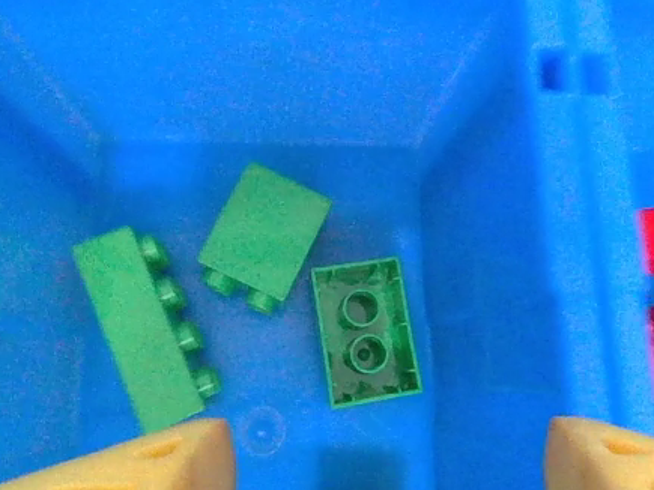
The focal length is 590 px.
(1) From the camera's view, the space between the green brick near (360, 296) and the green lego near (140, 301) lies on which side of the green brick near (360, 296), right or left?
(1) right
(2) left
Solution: 2
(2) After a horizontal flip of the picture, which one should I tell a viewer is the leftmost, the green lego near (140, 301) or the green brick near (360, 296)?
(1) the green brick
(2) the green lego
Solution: 1
